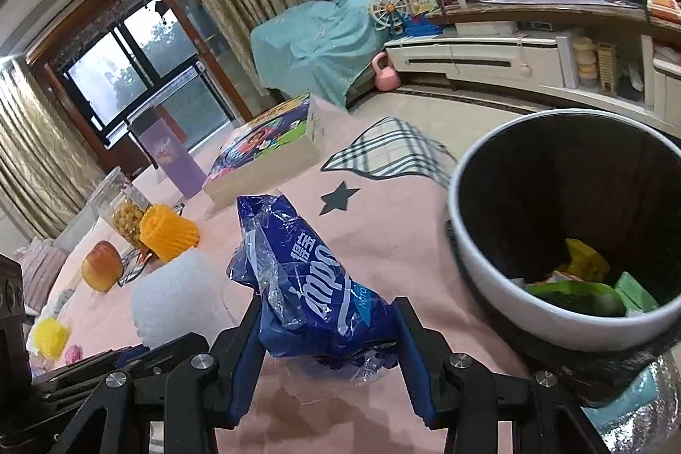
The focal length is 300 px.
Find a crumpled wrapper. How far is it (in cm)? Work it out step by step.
Pixel: (302, 280)
Endpoints: (259, 339), (338, 260)
Size in the image = √((338 − 259)² + (339 − 260)²) = 112 px
True size ≈ 3.8 cm
Depth = focal length × true size ÷ size in the image = 300 × 3.8 ÷ 112 = 10.2 cm
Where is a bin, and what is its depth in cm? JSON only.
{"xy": [485, 280], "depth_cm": 13.1}
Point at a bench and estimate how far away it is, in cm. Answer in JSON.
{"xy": [371, 231], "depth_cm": 23.2}
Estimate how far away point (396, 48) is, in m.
1.459
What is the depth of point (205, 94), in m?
3.144
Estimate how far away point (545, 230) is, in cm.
22.7
